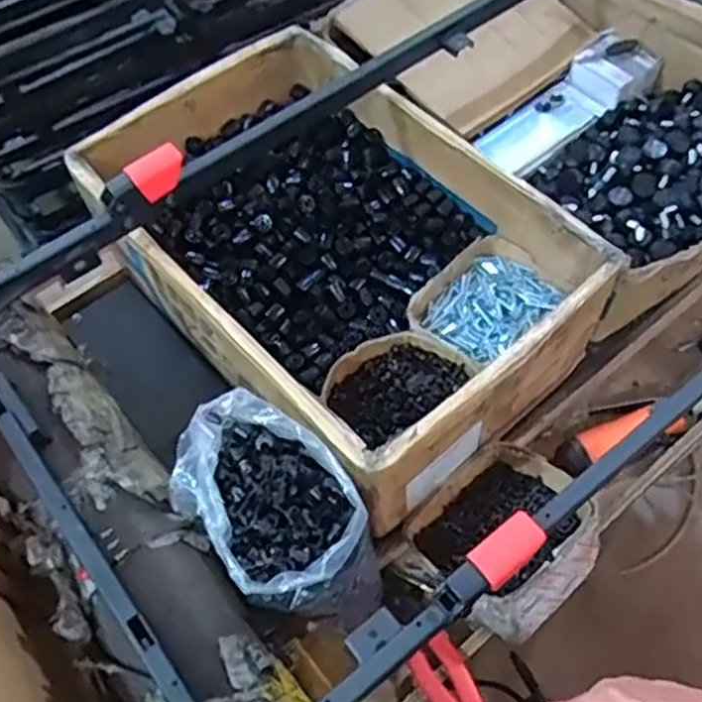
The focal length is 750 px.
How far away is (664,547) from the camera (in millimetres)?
1444

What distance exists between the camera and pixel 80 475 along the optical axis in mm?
630

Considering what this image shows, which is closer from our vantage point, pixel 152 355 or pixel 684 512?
pixel 152 355

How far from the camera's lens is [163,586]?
1.921 ft

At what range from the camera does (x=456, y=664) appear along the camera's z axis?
0.707 meters

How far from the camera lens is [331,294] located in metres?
0.878

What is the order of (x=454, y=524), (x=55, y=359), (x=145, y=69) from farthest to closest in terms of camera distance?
1. (x=145, y=69)
2. (x=454, y=524)
3. (x=55, y=359)

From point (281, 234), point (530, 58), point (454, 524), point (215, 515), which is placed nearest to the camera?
point (215, 515)

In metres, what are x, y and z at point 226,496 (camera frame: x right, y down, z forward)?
(-0.106, 0.123, 0.640)

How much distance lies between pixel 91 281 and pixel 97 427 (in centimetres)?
45.3

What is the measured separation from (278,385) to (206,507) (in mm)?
126

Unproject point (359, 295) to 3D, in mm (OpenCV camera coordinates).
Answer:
(10, -65, 893)

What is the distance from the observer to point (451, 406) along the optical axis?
26.15 inches

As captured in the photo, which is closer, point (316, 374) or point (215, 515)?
point (215, 515)

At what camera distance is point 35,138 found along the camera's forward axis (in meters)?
1.520

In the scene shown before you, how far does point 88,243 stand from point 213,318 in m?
0.143

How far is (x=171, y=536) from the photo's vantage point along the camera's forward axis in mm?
618

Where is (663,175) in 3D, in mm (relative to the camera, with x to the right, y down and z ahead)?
(360, -202, 869)

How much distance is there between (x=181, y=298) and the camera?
30.54 inches

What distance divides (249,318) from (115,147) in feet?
0.820

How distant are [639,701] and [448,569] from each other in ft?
1.054

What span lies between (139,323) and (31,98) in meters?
0.780

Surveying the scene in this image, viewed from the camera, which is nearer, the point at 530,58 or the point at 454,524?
the point at 454,524
